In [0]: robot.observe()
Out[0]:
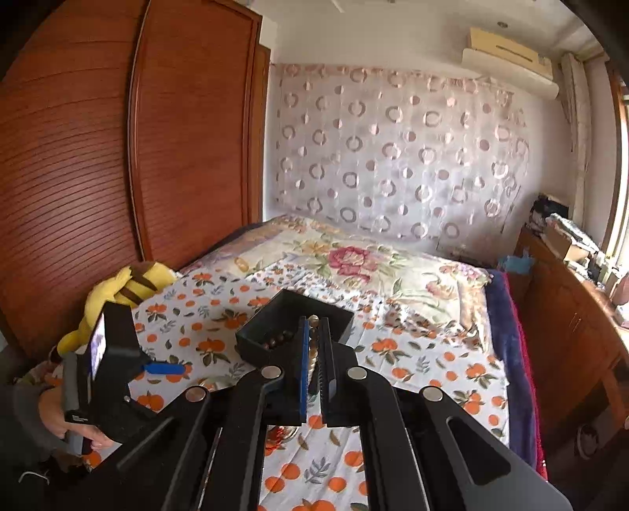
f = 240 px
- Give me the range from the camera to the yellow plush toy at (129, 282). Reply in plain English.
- It's roughly 0.551 m from the lens.
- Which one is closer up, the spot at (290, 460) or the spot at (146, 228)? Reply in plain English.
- the spot at (290, 460)
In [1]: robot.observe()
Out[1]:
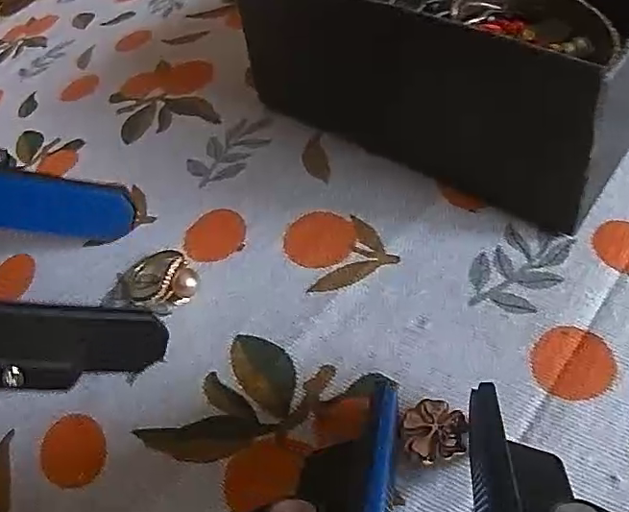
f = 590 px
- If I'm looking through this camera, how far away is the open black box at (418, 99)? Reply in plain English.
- 0.158 m, roughly.
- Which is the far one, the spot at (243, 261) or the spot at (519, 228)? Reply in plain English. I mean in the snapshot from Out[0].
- The spot at (519, 228) is more distant.
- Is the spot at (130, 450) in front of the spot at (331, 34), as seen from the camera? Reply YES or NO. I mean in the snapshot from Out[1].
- YES
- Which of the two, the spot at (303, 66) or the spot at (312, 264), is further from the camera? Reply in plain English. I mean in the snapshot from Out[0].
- Probably the spot at (303, 66).
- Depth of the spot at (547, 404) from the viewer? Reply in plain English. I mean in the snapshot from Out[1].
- Roughly 0.126 m.
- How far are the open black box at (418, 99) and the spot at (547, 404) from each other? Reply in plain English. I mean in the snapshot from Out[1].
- Around 0.088 m.
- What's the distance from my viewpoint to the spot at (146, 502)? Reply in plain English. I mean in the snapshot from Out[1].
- Estimated at 0.129 m.
